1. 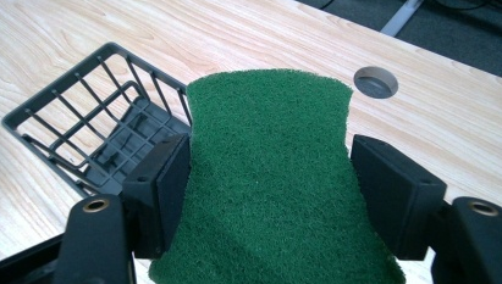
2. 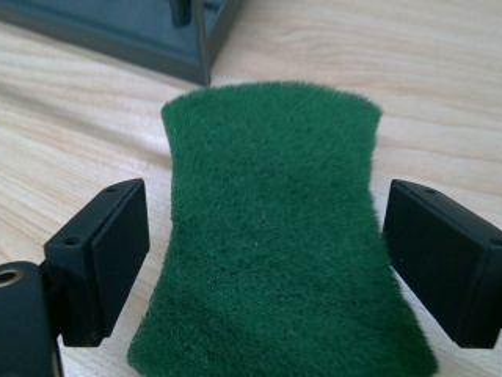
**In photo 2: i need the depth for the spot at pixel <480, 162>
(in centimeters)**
14.1 centimeters

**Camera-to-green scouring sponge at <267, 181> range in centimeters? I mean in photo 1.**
9.0 centimeters

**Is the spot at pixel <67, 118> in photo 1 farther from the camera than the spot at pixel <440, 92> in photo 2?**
yep

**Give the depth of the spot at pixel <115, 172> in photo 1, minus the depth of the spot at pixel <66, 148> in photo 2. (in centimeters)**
8.6 centimeters

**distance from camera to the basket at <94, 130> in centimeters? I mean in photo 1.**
22.5 centimeters

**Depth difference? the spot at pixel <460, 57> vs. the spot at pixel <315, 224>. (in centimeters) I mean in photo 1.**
115.0 centimeters

